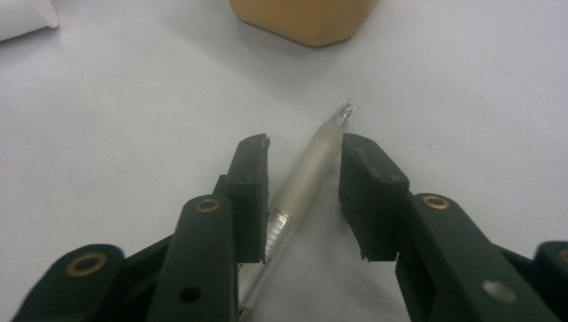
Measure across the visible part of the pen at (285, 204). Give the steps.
True size ≈ 1.1 cm
Opposite edges: (275, 199), (303, 214)
Size in pixels = sqrt((303 - 275)^2 + (214 - 199)^2) = 32 px
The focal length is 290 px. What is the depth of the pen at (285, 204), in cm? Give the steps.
Distance from the camera = focal length * true size / size in pixels = 290 * 1.1 / 32 = 10.0 cm
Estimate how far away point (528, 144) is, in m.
0.116
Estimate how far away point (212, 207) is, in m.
0.068
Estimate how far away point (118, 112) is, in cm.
12.1
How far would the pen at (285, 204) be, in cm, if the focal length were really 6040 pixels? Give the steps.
Distance from the camera = focal length * true size / size in pixels = 6040 * 1.1 / 32 = 207.6 cm
